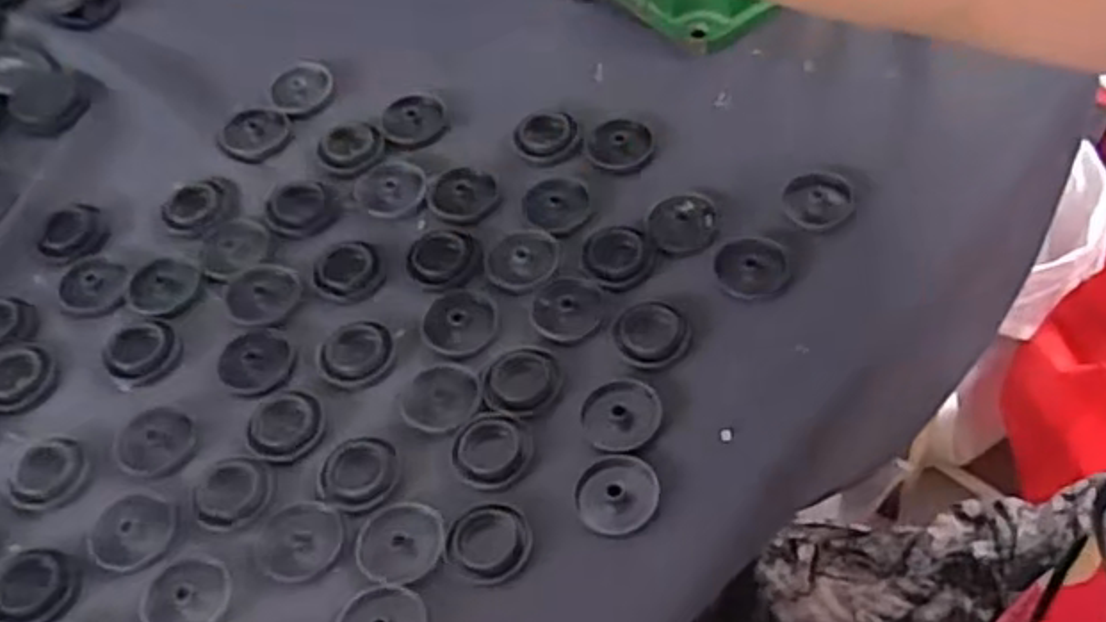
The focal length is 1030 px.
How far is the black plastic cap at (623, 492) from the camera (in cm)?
40.2
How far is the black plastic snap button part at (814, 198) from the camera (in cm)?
47.1
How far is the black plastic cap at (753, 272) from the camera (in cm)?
45.4
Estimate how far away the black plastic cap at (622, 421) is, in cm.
42.1
